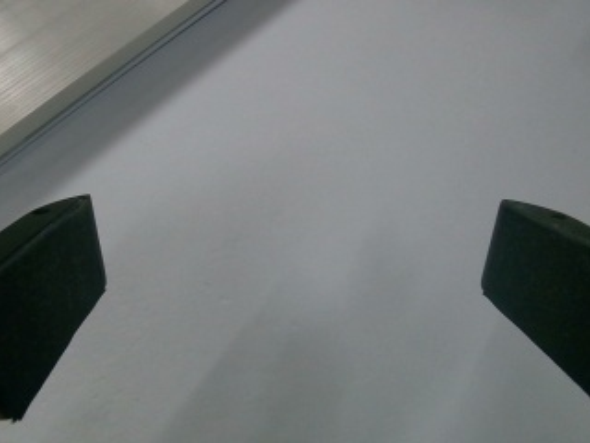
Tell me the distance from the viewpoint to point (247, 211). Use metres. 0.173 metres, roughly.
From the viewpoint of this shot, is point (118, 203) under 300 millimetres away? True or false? true
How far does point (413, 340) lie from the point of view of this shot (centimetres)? 14.0 centimetres.
